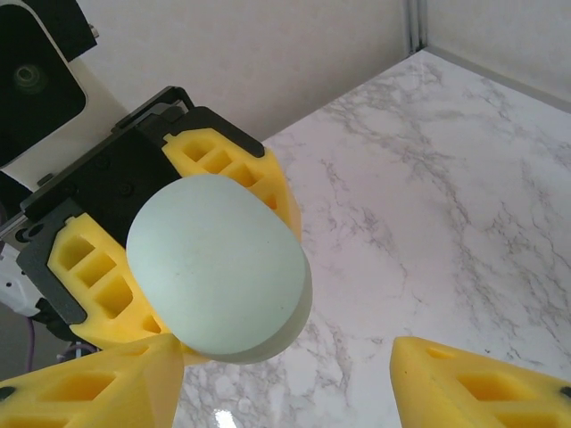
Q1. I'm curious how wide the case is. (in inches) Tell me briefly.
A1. 2.1 in or so.

